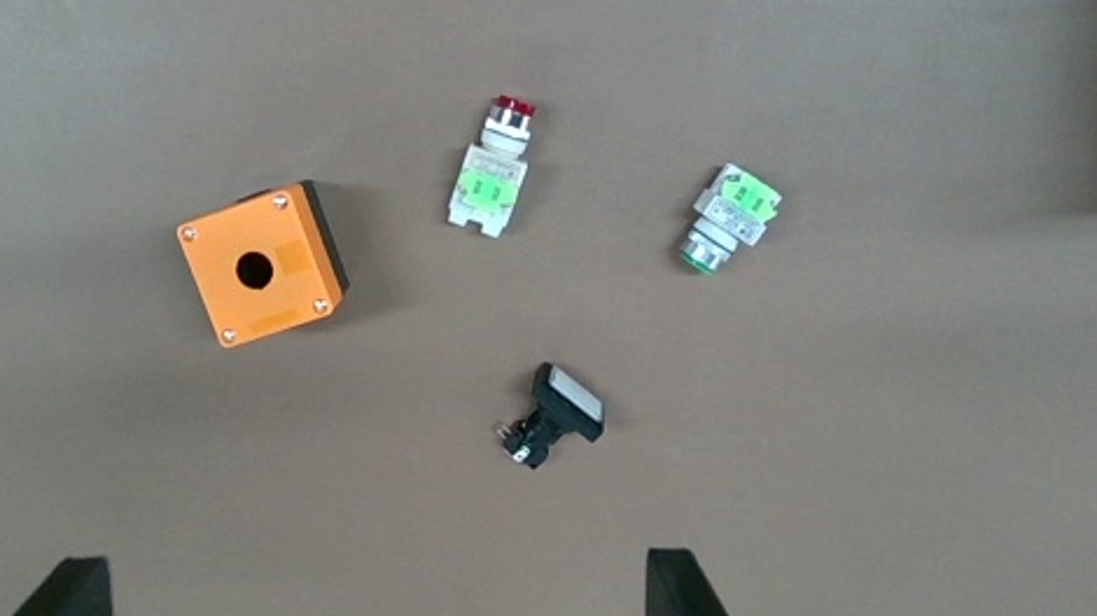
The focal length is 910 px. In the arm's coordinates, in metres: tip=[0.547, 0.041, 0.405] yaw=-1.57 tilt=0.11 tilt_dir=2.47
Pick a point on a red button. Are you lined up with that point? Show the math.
Red button: pixel (498, 166)
Where the gripper would land: (470, 220)
Gap right in the picture ~ 0.017 m
Gap up in the picture ~ 0.033 m
Picture right, in the arm's axes = (cos(yaw), sin(yaw)) = (cos(-1.57), sin(-1.57)) = (0.001, -1.000)
Picture up, in the arm's axes = (-sin(yaw), cos(yaw)) = (1.000, 0.001)
Move = gap right * picture right + gap up * picture up = 0.017 * (0.001, -1.000) + 0.033 * (1.000, 0.001) = (0.033, -0.017) m
Target = tip + move = (0.547, 0.041) + (0.033, -0.017) = (0.580, 0.024) m
Length of the move = sqrt(0.033**2 + (-0.017)**2) = 0.037 m
Lined up (within 0.02 m)? 0.037 >= 0.02, so no
